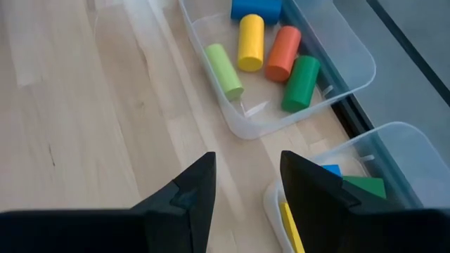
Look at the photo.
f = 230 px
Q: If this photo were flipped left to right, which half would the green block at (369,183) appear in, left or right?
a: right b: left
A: b
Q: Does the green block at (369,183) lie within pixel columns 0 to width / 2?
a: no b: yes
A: a
